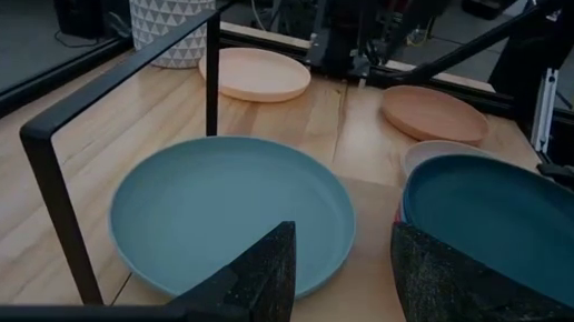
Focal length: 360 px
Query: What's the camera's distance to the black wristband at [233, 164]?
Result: No black wristband in view, so I can't say.
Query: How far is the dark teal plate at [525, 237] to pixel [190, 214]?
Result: approx 0.278 m
